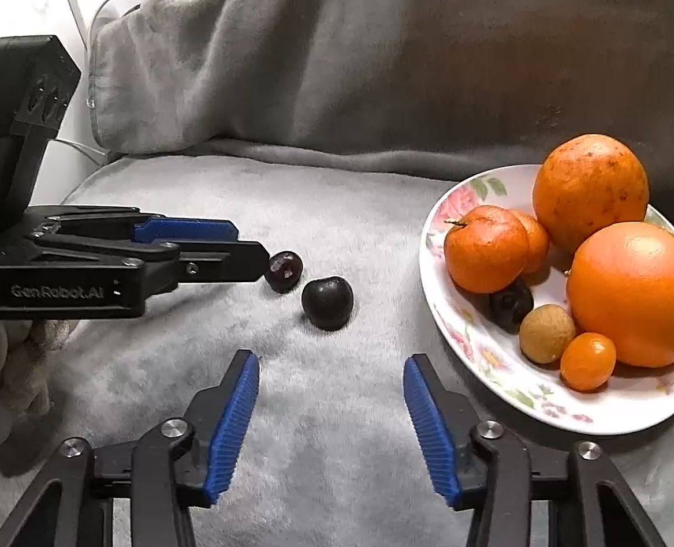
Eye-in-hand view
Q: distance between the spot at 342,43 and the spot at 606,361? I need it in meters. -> 0.25 m
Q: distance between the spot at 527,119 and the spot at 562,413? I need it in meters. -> 0.19 m
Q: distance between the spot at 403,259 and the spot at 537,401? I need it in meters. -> 0.12 m
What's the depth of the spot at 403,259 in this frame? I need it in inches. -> 8 in
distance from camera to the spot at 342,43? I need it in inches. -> 9 in
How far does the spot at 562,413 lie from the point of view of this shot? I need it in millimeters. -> 107 mm
